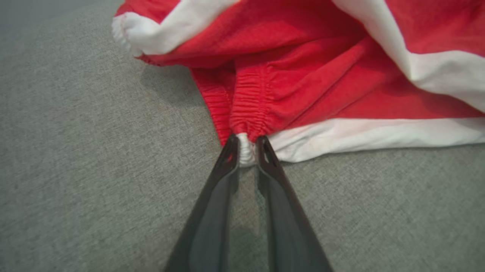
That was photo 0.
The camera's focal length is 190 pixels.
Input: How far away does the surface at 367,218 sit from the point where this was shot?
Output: 9.0 cm
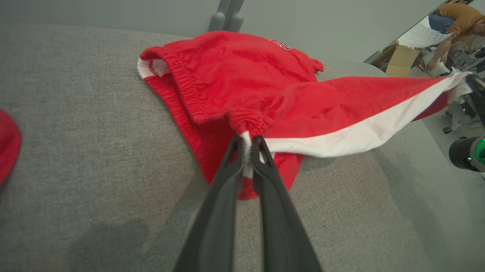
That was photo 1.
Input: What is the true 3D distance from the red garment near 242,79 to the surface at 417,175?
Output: 34.7 cm
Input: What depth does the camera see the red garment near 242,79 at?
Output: 17.6 cm
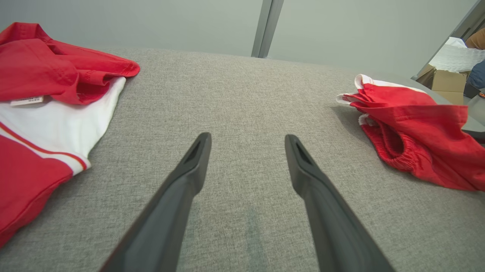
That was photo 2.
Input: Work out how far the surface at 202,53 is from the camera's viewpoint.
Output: 31.4 cm
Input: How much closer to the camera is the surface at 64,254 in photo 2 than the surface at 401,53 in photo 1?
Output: 87.8 cm
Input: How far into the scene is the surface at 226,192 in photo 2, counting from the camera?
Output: 14.0 cm
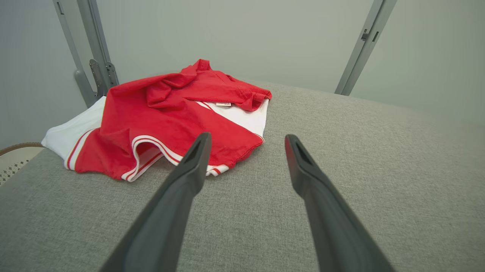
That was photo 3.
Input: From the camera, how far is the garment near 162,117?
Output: 23.7 cm
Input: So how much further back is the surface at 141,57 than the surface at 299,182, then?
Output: 52.4 cm
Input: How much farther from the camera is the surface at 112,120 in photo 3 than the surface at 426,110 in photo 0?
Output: 8.7 cm
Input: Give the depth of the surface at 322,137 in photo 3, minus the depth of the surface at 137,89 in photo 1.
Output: 11.6 cm
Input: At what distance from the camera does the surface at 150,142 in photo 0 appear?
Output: 10.1 cm
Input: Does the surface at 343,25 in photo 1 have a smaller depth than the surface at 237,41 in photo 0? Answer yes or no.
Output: no
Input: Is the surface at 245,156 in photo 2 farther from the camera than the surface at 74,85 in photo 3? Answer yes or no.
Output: no
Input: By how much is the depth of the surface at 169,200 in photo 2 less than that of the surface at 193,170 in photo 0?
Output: 2.7 cm
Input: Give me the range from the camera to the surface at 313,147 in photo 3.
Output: 24.7 cm
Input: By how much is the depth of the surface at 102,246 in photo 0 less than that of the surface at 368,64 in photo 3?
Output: 54.0 cm
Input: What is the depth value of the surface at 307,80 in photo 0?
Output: 10.6 cm
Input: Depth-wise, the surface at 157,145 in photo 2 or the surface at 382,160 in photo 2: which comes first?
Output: the surface at 157,145 in photo 2
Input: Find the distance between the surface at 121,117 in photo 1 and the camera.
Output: 13.5 cm
